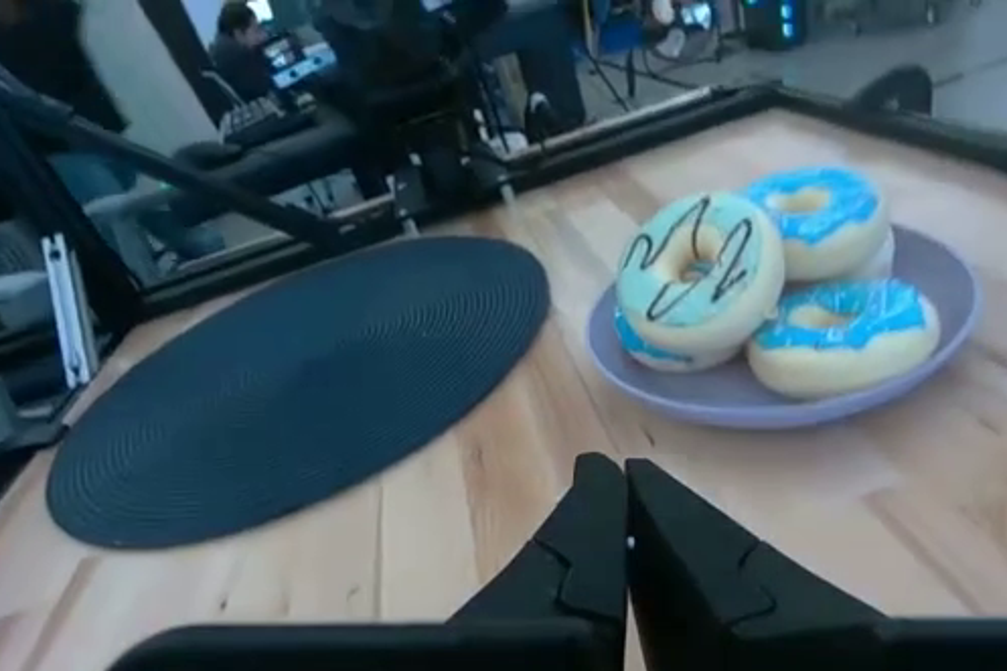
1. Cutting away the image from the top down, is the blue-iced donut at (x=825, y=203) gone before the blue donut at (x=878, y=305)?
Yes.
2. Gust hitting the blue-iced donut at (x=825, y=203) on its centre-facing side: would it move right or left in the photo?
Right.
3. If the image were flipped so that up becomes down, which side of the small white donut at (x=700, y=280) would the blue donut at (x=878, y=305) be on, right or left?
Right.
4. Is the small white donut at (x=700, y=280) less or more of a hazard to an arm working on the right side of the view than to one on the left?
More.
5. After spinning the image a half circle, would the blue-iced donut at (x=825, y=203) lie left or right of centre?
Left.
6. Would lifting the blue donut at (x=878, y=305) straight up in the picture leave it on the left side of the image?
No.
